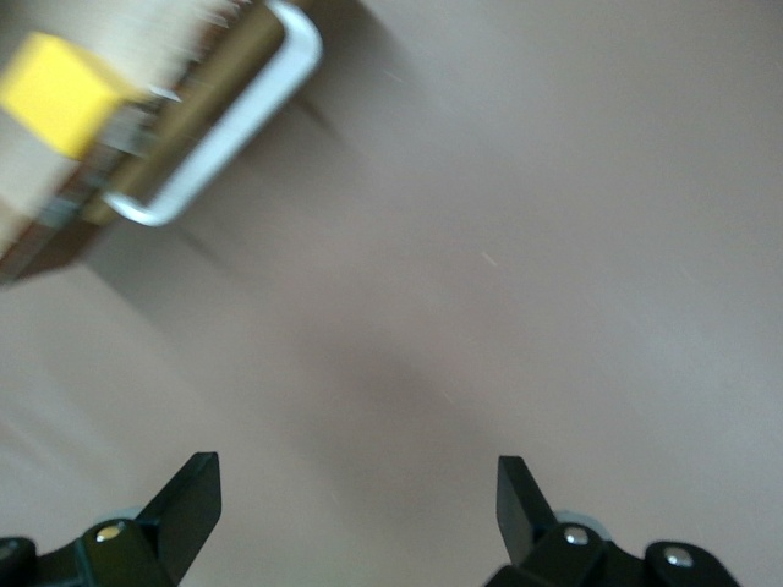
lateral move to align with the handle	46 millimeters to the left
side offset from the fingertips to the yellow block	184 millimeters to the left
jaw tips to the yellow block forward along the gripper's pointing direction	131 millimeters
TCP to the handle along tool axis	145 millimeters
